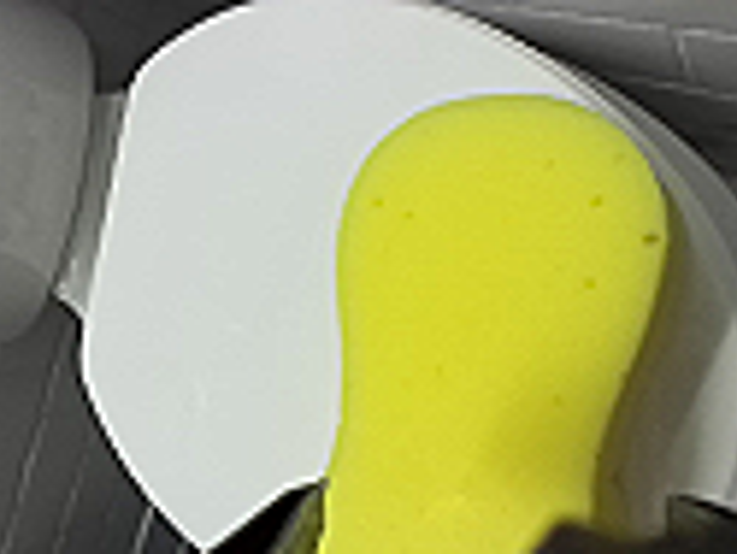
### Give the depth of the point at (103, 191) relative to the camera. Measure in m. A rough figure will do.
The point at (103, 191) lies at roughly 0.45 m from the camera.

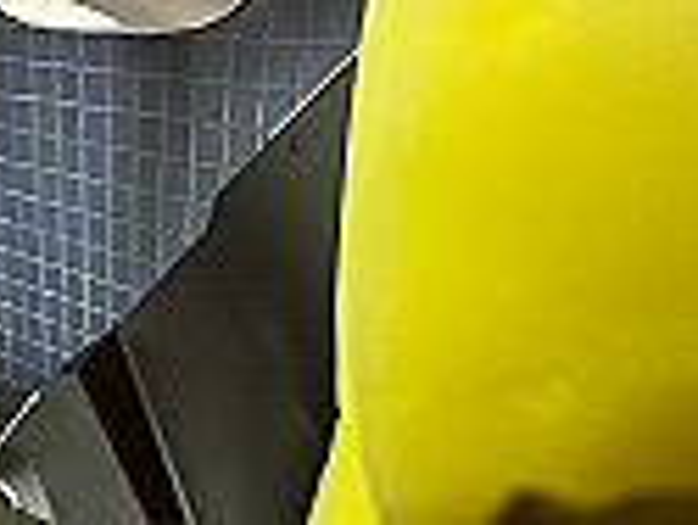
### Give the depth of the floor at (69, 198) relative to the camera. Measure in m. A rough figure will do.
The floor at (69, 198) lies at roughly 0.77 m from the camera.

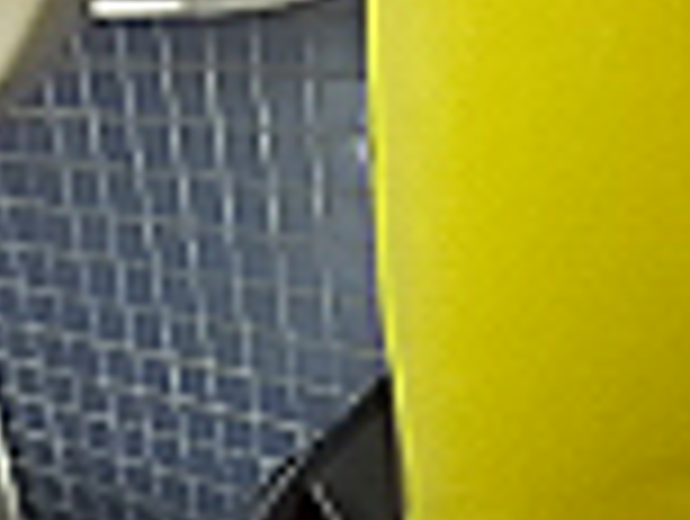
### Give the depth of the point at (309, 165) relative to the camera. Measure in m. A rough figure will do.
The point at (309, 165) lies at roughly 0.70 m from the camera.

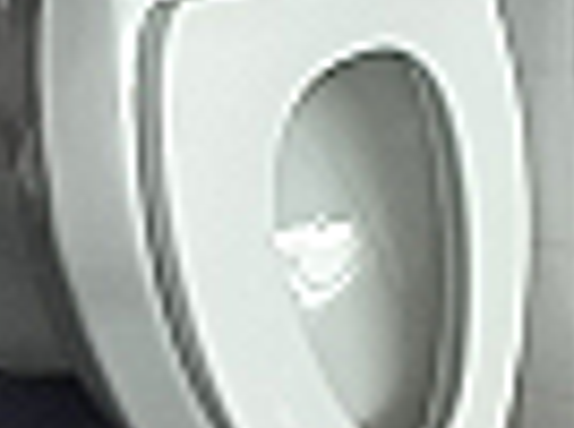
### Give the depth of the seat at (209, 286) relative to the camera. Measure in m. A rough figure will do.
The seat at (209, 286) lies at roughly 0.40 m from the camera.

